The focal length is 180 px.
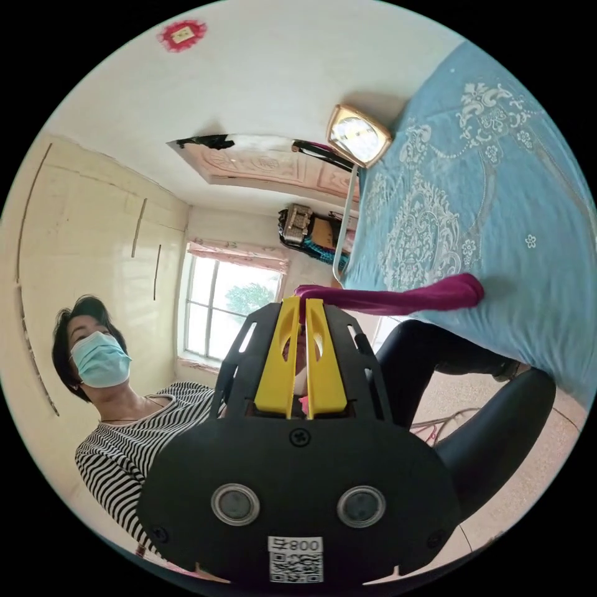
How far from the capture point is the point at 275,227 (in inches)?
159.94

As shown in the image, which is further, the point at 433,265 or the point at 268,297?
the point at 268,297

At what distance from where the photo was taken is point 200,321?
4.910m

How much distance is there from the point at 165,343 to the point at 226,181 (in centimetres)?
460.2

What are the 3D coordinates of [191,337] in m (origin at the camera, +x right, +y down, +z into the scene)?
(-3.589, 1.082, 4.996)

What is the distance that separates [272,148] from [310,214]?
1555mm

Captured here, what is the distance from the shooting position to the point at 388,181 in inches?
36.45

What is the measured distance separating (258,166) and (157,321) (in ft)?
14.610

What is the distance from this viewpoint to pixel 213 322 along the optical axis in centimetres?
488.1

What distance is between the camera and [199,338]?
4.996 m

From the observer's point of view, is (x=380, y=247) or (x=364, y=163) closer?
(x=380, y=247)

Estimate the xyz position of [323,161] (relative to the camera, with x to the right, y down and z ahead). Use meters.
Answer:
(0.265, -1.779, 1.750)

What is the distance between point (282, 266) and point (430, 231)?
3895 millimetres

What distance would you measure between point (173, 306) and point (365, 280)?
535.1 cm

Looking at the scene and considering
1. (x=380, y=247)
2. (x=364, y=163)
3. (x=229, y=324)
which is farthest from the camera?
(x=229, y=324)

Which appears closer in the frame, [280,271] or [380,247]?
[380,247]

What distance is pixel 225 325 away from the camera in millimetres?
4879

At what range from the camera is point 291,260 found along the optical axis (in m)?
4.245

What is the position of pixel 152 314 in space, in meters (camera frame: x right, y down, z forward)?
(-3.842, 0.263, 3.512)

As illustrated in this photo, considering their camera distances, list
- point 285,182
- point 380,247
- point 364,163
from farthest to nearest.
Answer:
1. point 285,182
2. point 364,163
3. point 380,247

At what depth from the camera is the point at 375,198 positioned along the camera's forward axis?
1.115 m

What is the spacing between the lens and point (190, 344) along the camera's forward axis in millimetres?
5040

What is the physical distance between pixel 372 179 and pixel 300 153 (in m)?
1.114
